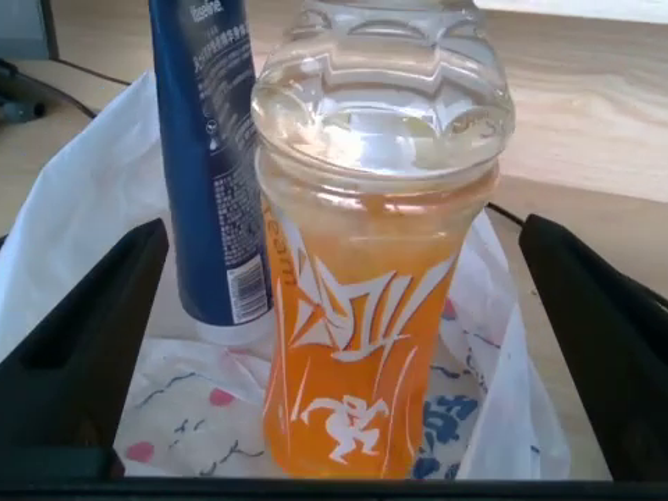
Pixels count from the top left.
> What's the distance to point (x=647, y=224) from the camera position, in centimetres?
43 centimetres
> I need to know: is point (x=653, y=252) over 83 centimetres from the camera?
No
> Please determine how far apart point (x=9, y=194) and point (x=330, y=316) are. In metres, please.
0.42 metres
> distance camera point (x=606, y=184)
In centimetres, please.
44 centimetres
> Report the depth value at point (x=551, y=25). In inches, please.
15 inches
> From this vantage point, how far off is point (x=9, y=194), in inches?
16 inches
